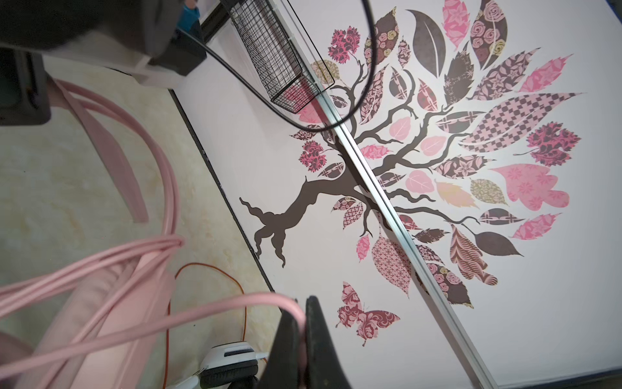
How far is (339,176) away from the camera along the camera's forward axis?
2.056 ft

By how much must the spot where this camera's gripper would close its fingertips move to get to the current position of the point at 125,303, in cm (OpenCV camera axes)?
(-10.5, 1.7, 3.7)

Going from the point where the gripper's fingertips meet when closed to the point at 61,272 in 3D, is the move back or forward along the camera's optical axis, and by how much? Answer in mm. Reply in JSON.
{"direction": "forward", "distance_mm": 34}

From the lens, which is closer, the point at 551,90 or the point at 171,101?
the point at 551,90

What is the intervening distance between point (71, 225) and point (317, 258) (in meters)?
0.55

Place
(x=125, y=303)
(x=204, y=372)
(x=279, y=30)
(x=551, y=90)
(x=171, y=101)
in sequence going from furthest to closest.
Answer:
1. (x=171, y=101)
2. (x=279, y=30)
3. (x=551, y=90)
4. (x=204, y=372)
5. (x=125, y=303)

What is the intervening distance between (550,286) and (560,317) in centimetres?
6.8

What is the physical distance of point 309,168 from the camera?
0.65 metres

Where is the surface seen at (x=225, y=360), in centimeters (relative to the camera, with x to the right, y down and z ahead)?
(-12.9, 28.0, 36.9)

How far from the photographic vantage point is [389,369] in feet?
2.10

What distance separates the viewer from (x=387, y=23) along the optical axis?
0.55 meters

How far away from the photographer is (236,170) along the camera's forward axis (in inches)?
28.44

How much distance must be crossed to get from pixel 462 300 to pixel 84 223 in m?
0.82

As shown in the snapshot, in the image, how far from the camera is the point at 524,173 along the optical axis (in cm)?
48.6

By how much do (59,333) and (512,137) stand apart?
2.386 feet

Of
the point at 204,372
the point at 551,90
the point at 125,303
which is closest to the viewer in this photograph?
the point at 125,303

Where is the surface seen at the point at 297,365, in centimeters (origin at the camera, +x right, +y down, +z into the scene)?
(-0.1, 4.8, 6.2)

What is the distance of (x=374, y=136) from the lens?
584 millimetres

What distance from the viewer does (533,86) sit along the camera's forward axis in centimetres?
46.8

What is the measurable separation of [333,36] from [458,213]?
0.54m

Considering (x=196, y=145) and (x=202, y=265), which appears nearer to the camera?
(x=202, y=265)

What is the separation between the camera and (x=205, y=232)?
56.9 cm

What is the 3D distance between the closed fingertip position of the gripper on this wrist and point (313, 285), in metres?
0.64

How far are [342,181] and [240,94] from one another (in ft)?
1.35

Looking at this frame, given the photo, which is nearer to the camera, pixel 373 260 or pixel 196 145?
pixel 373 260

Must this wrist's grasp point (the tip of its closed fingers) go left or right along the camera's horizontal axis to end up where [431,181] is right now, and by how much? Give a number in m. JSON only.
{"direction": "right", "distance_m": 0.328}

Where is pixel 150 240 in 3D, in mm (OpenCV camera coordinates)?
(-106, 37, 153)
